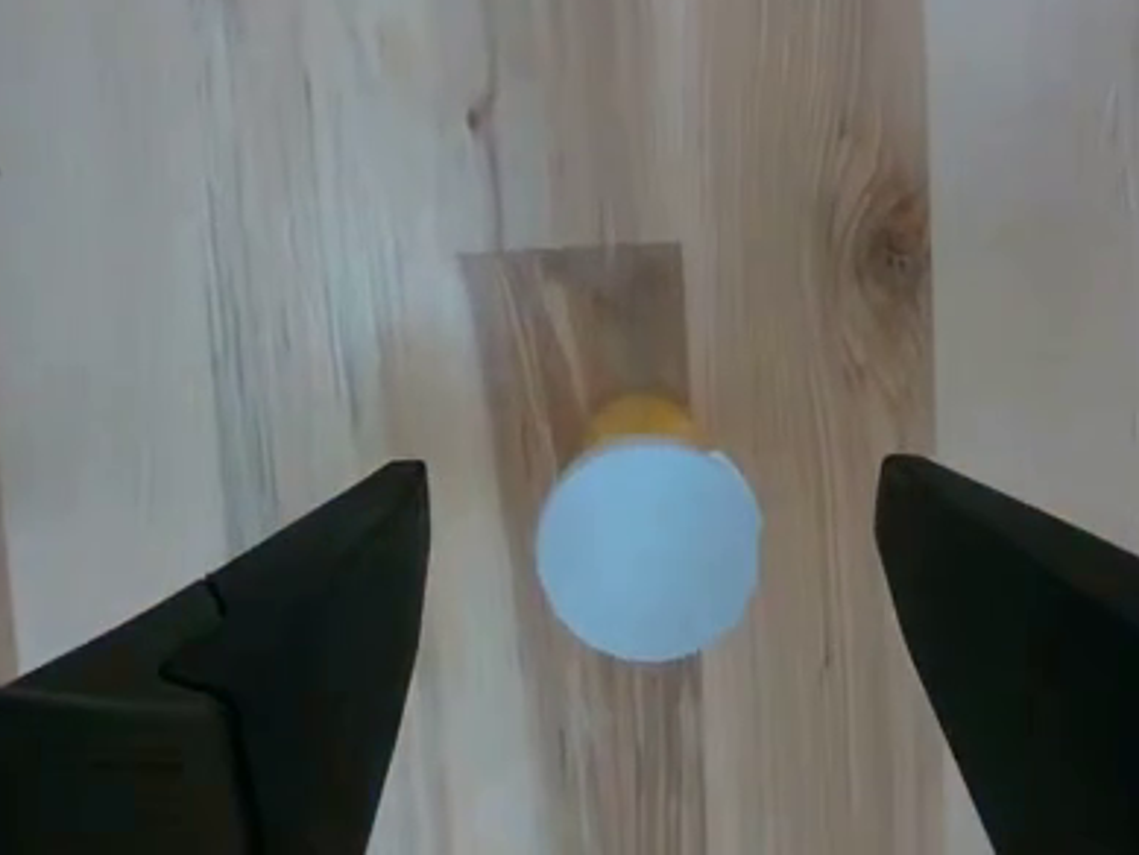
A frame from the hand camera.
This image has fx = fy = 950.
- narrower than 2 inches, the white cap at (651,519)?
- yes
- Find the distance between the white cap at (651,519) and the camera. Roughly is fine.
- Its depth is about 11 centimetres.
